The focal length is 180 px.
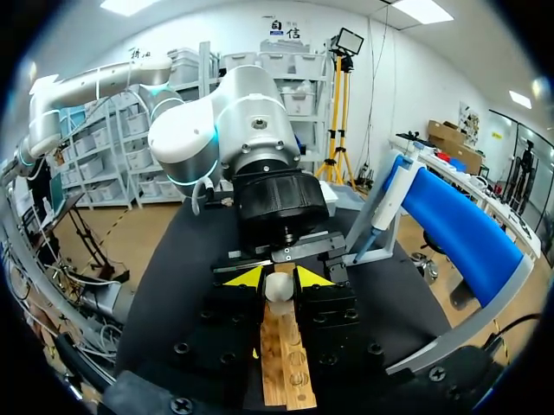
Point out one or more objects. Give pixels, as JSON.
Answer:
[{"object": "stopper", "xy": [279, 288]}, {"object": "rack", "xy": [281, 364]}]

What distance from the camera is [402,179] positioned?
0.698ft

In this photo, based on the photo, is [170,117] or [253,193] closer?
[253,193]

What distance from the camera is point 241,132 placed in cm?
17.6

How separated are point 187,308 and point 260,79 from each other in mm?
427

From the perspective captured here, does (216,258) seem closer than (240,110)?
No

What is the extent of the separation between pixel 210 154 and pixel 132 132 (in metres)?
2.20

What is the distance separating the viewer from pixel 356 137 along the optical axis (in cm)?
226.0

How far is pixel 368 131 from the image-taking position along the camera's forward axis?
221.9cm

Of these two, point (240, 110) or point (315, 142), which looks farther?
point (315, 142)

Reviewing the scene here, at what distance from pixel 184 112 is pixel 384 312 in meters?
0.49

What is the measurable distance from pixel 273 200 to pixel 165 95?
45.0 centimetres

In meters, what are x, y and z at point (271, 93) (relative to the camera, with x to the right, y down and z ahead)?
(-0.012, -0.142, 0.209)

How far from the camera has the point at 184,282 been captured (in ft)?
1.12

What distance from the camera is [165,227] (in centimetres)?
164.5

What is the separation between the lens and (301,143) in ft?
7.29

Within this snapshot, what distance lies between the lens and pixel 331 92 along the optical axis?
1.45 metres

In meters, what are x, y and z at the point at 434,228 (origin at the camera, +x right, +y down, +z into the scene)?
(0.195, 0.034, 0.168)
